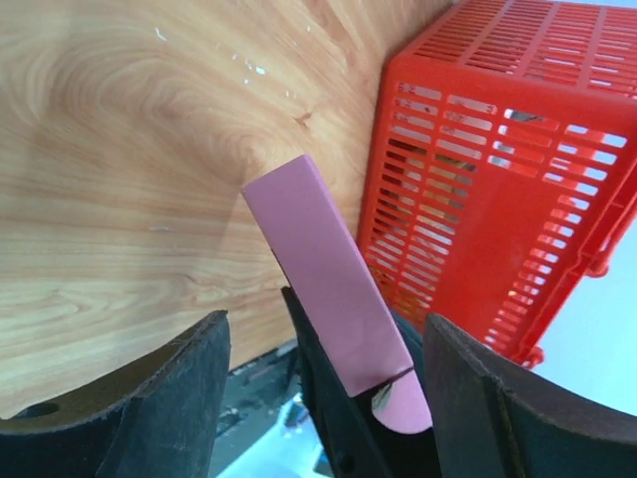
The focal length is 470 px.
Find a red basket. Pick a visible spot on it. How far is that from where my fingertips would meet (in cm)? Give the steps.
Where the fingertips would meet: pixel (325, 318), depth ≈ 14.9 cm
Red basket: pixel (542, 96), depth ≈ 36.2 cm
Forward = object depth − fingertip depth = 36.2 − 14.9 = 21.3 cm
Right of the fingertips ≈ 16.7 cm
Down from the fingertips ≈ -14.8 cm
Distance = √(forward² + right² + down²) = √(21.3² + 16.7² + (-14.8)²) = 30.8 cm
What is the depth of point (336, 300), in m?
0.181
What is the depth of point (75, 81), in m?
0.157
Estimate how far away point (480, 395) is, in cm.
9.3
